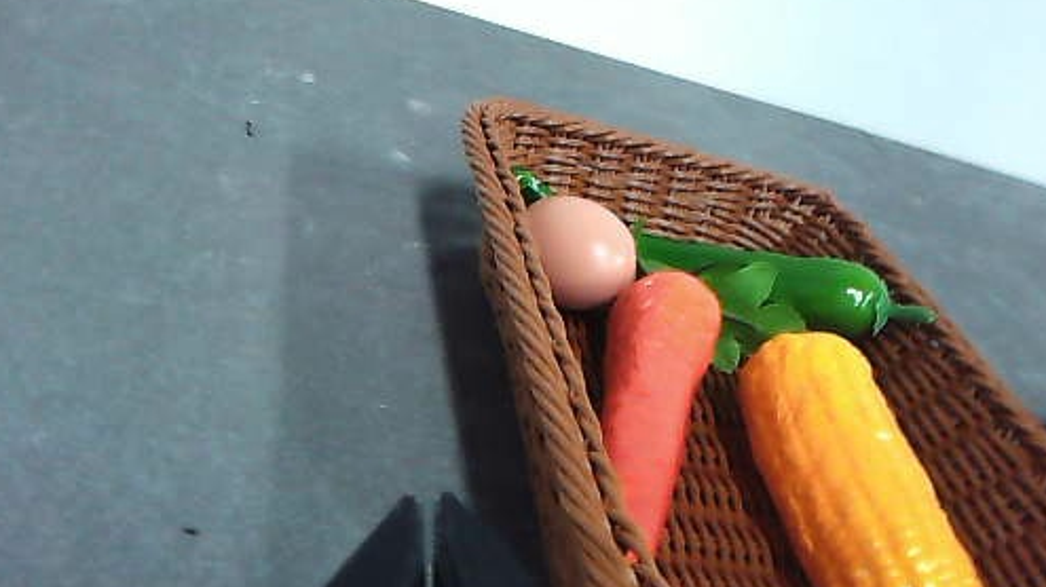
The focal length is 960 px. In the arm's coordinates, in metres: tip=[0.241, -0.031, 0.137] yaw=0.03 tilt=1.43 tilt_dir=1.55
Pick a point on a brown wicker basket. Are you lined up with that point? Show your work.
Brown wicker basket: at (563, 480)
Spot straight below the gripper: below the picture
Offset right in the picture ≈ 0.051 m
Offset up in the picture ≈ 0.087 m
Picture right, in the arm's axes = (cos(yaw), sin(yaw)) = (cos(0.03), sin(0.03)) = (1.000, 0.030)
Picture up, in the arm's axes = (-sin(yaw), cos(yaw)) = (-0.030, 1.000)
Move = offset right × picture right + offset up × picture up = 0.051 × (1.000, 0.030) + 0.087 × (-0.030, 1.000) = (0.048, 0.089) m
New position = tip + move = (0.241, -0.031) + (0.048, 0.089) = (0.289, 0.058) m
Length of the move = √(0.048² + 0.089²) = 0.101 m
Lined up (within 0.02 m)? 0.101 ≥ 0.02, so no
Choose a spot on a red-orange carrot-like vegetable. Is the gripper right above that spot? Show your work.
Red-orange carrot-like vegetable: at (660, 395)
Spot straight below the gripper: below the picture
Offset right in the picture ≈ 0.100 m
Offset up in the picture ≈ 0.160 m
Picture right, in the arm's axes = (cos(yaw), sin(yaw)) = (cos(0.03), sin(0.03)) = (1.000, 0.030)
Picture up, in the arm's axes = (-sin(yaw), cos(yaw)) = (-0.030, 1.000)
Move = offset right × picture right + offset up × picture up = 0.100 × (1.000, 0.030) + 0.160 × (-0.030, 1.000) = (0.095, 0.163) m
New position = tip + move = (0.241, -0.031) + (0.095, 0.163) = (0.336, 0.132) m
Length of the move = √(0.095² + 0.163²) = 0.189 m
Lined up (within 0.02 m)? 0.189 ≥ 0.02, so no
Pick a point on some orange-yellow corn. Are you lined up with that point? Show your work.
Orange-yellow corn: at (863, 518)
Spot straight below the gripper: below the picture
Offset right in the picture ≈ 0.153 m
Offset up in the picture ≈ 0.118 m
Picture right, in the arm's axes = (cos(yaw), sin(yaw)) = (cos(0.03), sin(0.03)) = (1.000, 0.030)
Picture up, in the arm's axes = (-sin(yaw), cos(yaw)) = (-0.030, 1.000)
Move = offset right × picture right + offset up × picture up = 0.153 × (1.000, 0.030) + 0.118 × (-0.030, 1.000) = (0.149, 0.123) m
New position = tip + move = (0.241, -0.031) + (0.149, 0.123) = (0.390, 0.092) m
Length of the move = √(0.149² + 0.123²) = 0.193 m
Lined up (within 0.02 m)? 0.193 ≥ 0.02, so no
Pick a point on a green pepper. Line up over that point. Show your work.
Green pepper: at (782, 290)
Spot straight below the gripper: below the picture
Offset right in the picture ≈ 0.170 m
Offset up in the picture ≈ 0.248 m
Picture right, in the arm's axes = (cos(yaw), sin(yaw)) = (cos(0.03), sin(0.03)) = (1.000, 0.030)
Picture up, in the arm's axes = (-sin(yaw), cos(yaw)) = (-0.030, 1.000)
Move = offset right × picture right + offset up × picture up = 0.170 × (1.000, 0.030) + 0.248 × (-0.030, 1.000) = (0.163, 0.253) m
New position = tip + move = (0.241, -0.031) + (0.163, 0.253) = (0.404, 0.222) m
Length of the move = √(0.163² + 0.253²) = 0.301 m
Lined up before moving (within 0.02 m)? 0.301 ≥ 0.02, so no
